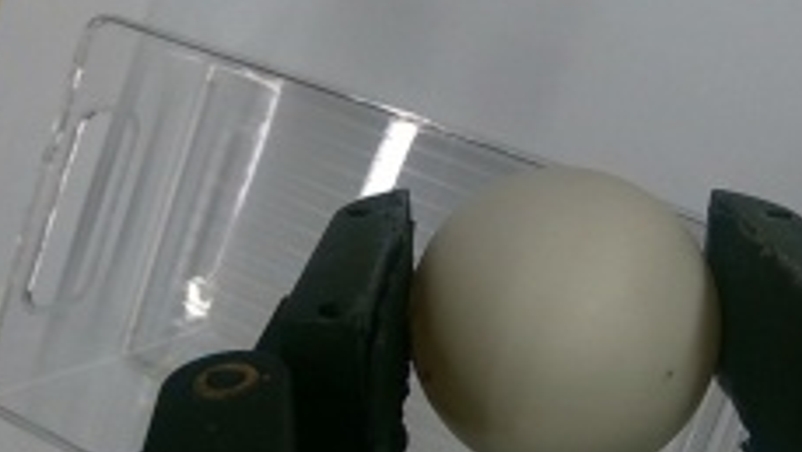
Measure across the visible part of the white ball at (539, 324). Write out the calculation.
Actual size ~ 3.4 cm
Opposite edges: (415, 324), (716, 324)
Apparent size = 716 - 415 = 301 px
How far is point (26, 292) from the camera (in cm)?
38.7
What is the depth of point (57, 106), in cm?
37.9
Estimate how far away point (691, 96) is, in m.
0.305
